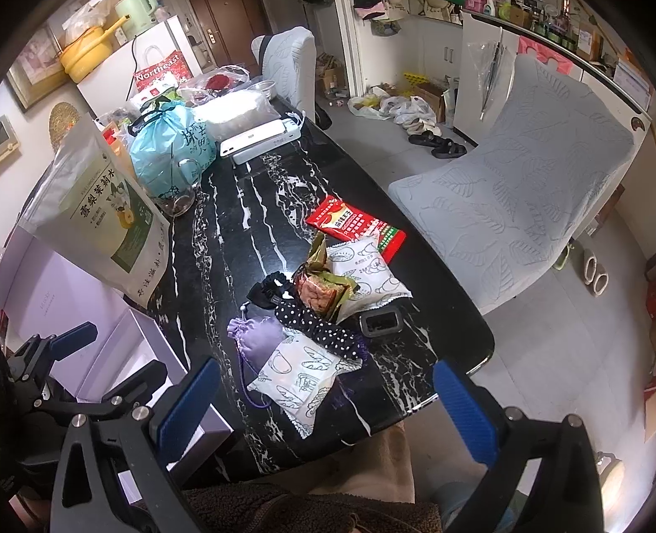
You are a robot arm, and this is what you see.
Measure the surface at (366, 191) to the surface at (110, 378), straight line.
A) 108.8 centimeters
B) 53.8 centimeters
B) 53.8 centimeters
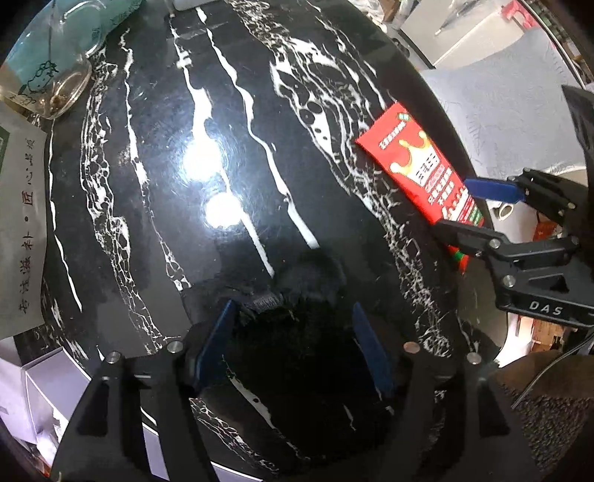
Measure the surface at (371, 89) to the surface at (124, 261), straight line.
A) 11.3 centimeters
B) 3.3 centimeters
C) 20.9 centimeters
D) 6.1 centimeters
C) 20.9 centimeters
